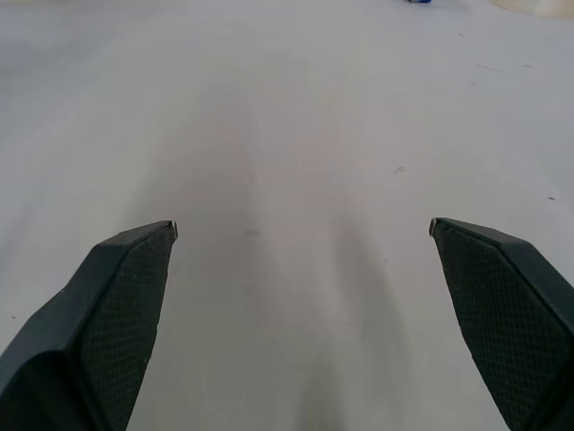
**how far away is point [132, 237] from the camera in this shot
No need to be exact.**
8 cm.

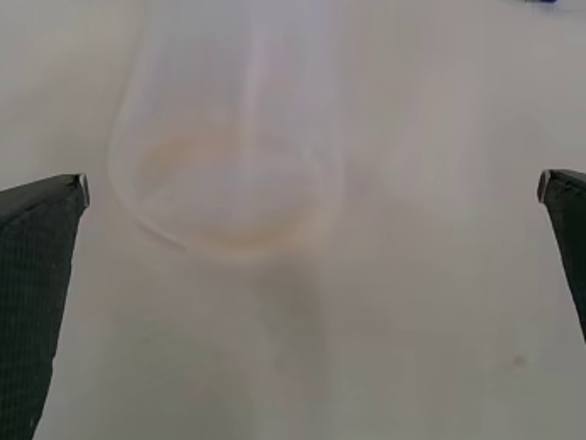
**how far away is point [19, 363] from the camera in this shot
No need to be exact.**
8 cm.

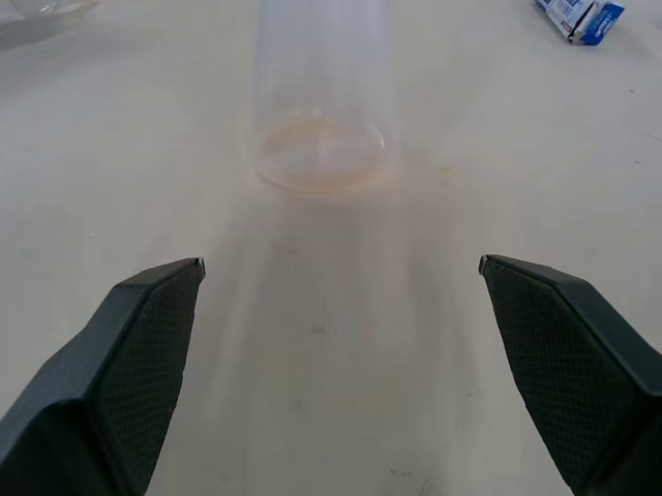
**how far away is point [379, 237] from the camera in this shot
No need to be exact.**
19 cm.

